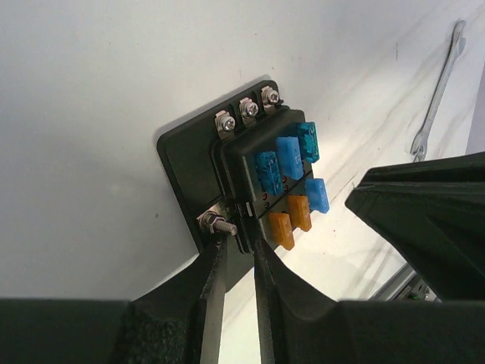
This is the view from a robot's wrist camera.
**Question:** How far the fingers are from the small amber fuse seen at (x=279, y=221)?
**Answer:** 26 millimetres

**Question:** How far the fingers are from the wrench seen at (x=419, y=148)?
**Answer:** 278 millimetres

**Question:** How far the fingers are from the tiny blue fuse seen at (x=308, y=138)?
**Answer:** 59 millimetres

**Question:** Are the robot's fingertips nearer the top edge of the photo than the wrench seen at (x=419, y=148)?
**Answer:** no

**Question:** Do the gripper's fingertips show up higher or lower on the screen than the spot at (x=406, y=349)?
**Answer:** higher

